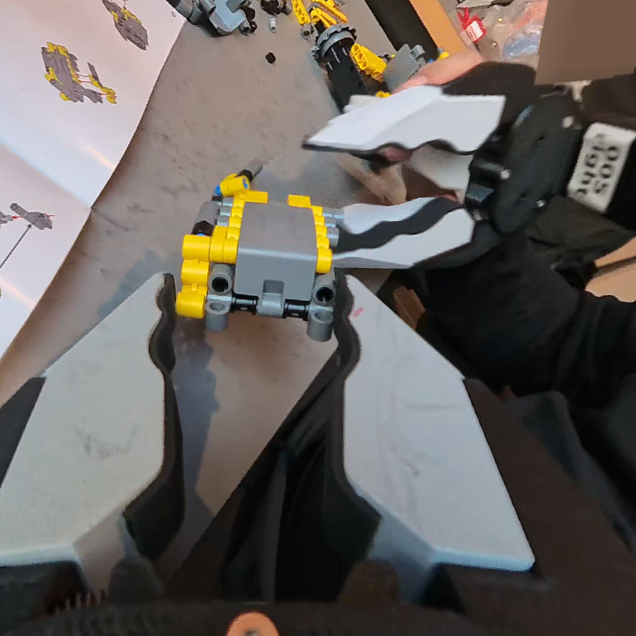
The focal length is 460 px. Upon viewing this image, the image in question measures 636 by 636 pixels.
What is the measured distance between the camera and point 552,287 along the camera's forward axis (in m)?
0.434

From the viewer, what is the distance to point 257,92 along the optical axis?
1.006 ft

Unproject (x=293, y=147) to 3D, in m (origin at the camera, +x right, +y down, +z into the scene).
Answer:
(-0.020, -0.116, 0.314)

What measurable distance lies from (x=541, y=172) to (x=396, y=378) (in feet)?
0.719

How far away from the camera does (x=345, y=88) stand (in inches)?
15.88

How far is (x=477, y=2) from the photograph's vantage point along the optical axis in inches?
34.53

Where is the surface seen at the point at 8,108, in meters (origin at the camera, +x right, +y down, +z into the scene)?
(-0.101, -0.068, 0.138)

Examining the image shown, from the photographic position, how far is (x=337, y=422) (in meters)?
0.084

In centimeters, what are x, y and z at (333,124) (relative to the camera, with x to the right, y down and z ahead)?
(0.5, -8.2, 19.8)

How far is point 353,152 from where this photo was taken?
20.1 centimetres

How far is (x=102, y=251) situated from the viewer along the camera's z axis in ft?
0.509

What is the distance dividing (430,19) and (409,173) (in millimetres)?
554

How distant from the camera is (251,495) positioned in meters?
0.282

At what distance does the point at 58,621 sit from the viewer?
4.8 centimetres
